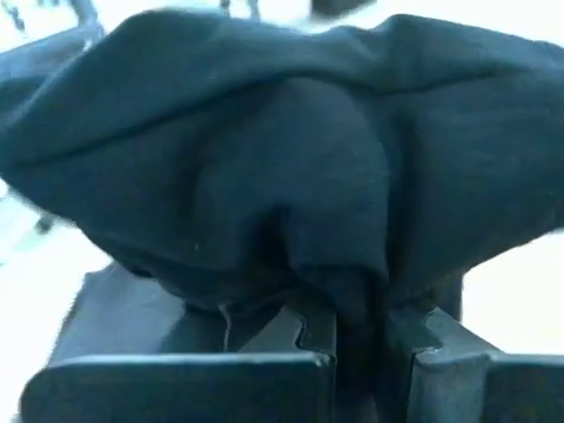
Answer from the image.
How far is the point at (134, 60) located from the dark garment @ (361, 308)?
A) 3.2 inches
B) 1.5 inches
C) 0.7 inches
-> A) 3.2 inches
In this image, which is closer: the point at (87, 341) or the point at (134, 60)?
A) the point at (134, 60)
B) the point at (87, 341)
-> A) the point at (134, 60)
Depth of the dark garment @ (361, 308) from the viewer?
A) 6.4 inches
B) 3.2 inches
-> B) 3.2 inches
